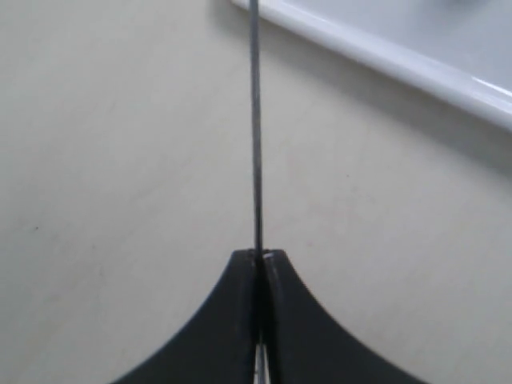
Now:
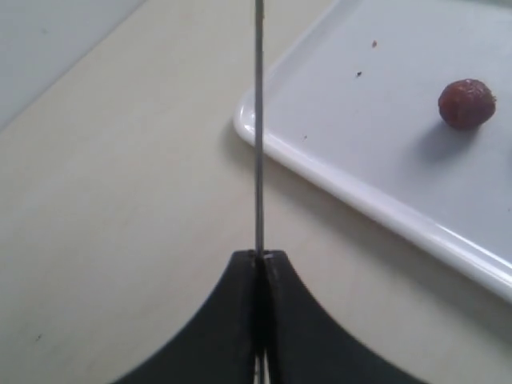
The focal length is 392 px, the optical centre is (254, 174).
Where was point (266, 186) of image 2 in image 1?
[265, 54]
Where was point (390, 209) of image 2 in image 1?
[408, 63]
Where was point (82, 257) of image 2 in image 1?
[70, 147]
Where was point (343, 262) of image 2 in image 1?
[354, 127]
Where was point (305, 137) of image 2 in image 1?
out of view
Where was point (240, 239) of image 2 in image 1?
[238, 114]
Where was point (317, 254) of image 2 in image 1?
[324, 122]
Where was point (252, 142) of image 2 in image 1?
[246, 5]
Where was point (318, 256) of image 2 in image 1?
[326, 124]
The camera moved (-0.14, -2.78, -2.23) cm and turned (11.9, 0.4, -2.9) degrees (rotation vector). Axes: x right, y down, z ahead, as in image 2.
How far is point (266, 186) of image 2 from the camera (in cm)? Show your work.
Match in image 1: (265, 54)
Lens distortion: small
Without the rotation = (265, 54) rotated by (-11.9, -0.4, 2.9) degrees = (266, 139)
Disparity in y = 139 - 186 = -47 px
Pixels from centre = 139 - 174 = -35 px
Depth = (focal length * move down - pixels from centre * move ahead) / disparity = (392 * (-2.78) - (-35) * (-2.23)) / (-47) = (-1089.76 - 78.05) / (-47) = -1167.81 / (-47) = 24.8 cm
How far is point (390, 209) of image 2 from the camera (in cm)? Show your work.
Match in image 1: (408, 63)
Lens distortion: small
Without the rotation = (408, 63) rotated by (-11.9, -0.4, 2.9) degrees = (403, 155)
Disparity in y = 155 - 209 = -54 px
Pixels from centre = 155 - 174 = -19 px
Depth = (focal length * move down - pixels from centre * move ahead) / disparity = (392 * (-2.78) - (-19) * (-2.23)) / (-54) = (-1089.76 - 42.37) / (-54) = -1132.13 / (-54) = 21.0 cm
